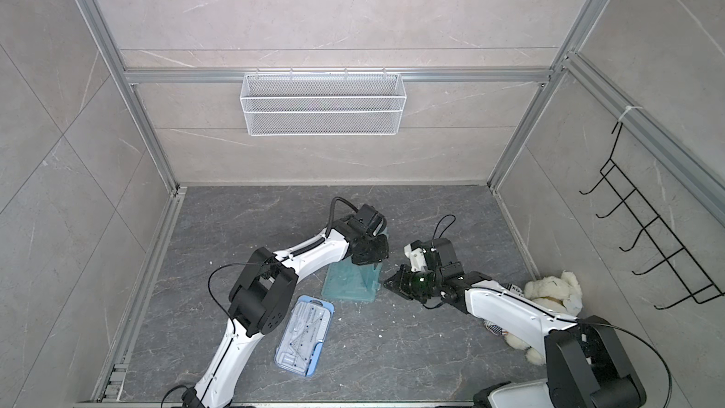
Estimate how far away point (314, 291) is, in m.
0.962
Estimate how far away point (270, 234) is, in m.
1.097
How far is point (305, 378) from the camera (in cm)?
81.4
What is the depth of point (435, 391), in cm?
79.8
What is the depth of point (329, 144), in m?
1.146
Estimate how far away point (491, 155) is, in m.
1.190
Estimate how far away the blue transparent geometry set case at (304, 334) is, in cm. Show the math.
Opposite edges: (290, 371), (318, 297)
Actual size ≈ 20.3 cm
Apparent size = √((318 - 290)² + (371 - 297)²) = 79 px
Focal length ≈ 340 px
Distance = focal length · actual size / apparent size = 340 · 20.3 / 79 = 87.4 cm
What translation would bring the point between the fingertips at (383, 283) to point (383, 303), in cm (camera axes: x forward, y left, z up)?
4.7, -0.8, -6.5
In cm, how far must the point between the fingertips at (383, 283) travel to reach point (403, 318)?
11.7
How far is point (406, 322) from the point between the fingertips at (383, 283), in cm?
12.5
